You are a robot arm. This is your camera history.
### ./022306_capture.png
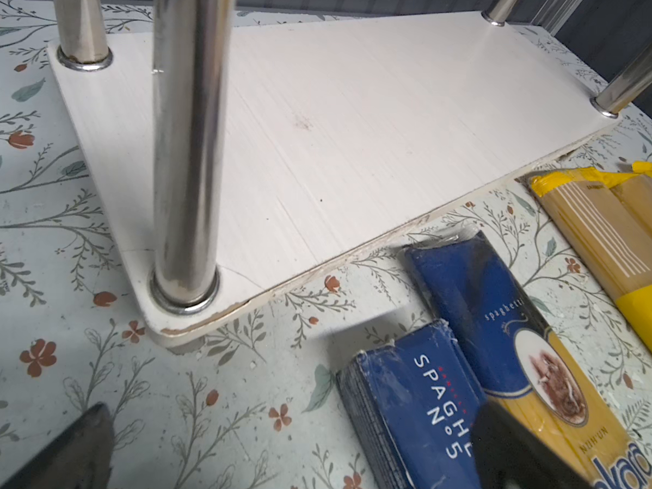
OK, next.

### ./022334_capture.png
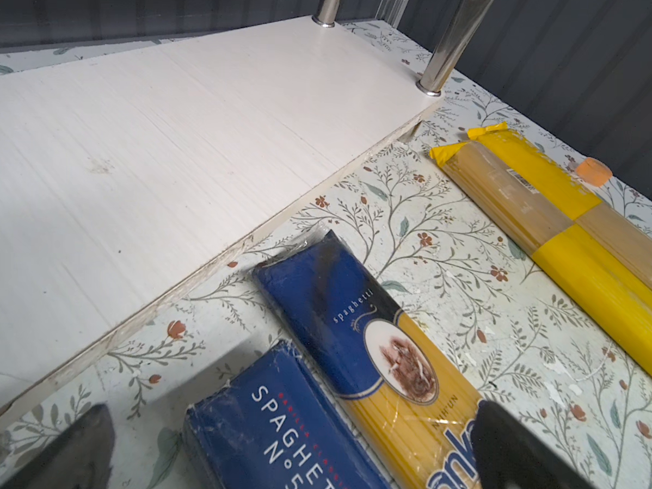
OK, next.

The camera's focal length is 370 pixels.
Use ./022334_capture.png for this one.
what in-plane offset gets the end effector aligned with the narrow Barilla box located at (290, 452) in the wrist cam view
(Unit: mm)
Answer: 0 right and 83 down
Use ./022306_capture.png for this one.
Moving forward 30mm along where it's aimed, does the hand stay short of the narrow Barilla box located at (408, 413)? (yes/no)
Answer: yes
